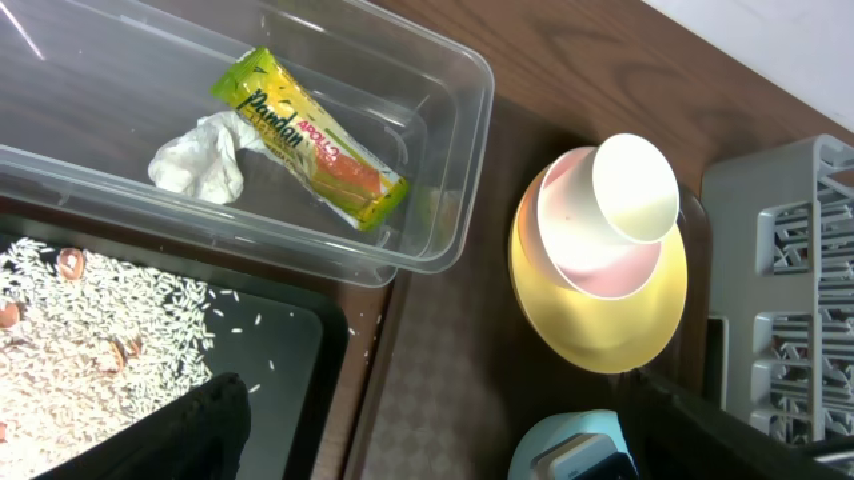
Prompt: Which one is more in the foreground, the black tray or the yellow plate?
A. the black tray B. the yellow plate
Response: A

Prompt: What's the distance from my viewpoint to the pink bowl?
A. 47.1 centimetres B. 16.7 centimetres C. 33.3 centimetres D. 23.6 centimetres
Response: C

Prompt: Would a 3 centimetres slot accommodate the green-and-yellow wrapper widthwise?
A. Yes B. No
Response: B

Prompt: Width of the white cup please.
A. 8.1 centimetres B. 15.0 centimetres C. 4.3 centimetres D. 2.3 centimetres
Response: A

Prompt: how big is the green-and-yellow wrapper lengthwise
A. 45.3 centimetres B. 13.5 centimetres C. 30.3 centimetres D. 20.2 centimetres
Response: B

